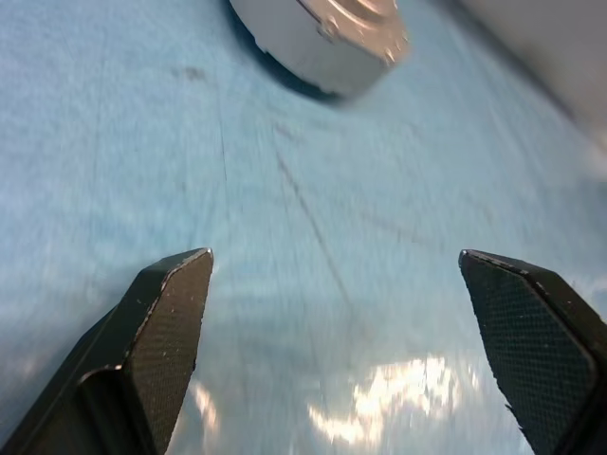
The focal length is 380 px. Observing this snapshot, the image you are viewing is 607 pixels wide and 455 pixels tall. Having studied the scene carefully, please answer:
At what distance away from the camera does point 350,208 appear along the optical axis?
0.642 ft

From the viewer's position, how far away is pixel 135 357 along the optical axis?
0.061 meters

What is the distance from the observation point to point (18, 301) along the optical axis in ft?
0.332

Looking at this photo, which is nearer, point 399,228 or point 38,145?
point 38,145

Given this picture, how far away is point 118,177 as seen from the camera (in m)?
0.132

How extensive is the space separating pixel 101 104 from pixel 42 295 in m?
0.075

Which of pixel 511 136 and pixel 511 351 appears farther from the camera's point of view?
pixel 511 136

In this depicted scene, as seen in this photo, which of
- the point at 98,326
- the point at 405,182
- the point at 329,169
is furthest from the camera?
the point at 405,182

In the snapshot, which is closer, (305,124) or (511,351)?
(511,351)

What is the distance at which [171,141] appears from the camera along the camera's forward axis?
5.90 inches

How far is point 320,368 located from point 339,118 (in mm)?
143

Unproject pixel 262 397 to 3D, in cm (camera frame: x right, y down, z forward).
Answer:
(-1.4, 5.8, 12.9)

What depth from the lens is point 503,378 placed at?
0.085 meters

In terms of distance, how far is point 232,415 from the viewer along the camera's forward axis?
12.0 centimetres

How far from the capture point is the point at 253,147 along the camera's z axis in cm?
17.4

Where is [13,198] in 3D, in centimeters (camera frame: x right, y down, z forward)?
(-8.6, -1.0, 11.1)

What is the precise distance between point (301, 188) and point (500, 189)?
0.757 feet

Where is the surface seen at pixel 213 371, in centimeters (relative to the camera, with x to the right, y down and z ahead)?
(-2.9, 4.6, 12.3)

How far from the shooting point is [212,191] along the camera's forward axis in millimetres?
151

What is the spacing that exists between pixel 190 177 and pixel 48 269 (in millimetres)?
59

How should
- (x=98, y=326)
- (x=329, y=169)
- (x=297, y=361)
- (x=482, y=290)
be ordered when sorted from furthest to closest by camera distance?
(x=329, y=169) → (x=297, y=361) → (x=482, y=290) → (x=98, y=326)

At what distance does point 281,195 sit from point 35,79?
0.331 feet

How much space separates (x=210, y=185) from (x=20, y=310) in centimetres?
7.6
